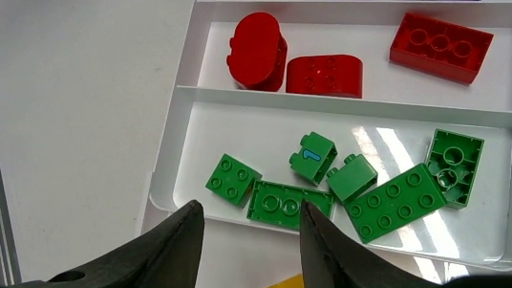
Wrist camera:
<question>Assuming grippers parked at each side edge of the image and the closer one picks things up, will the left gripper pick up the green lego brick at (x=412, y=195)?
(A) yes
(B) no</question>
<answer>(B) no</answer>
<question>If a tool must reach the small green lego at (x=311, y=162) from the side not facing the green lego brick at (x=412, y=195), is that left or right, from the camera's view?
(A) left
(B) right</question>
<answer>(A) left</answer>
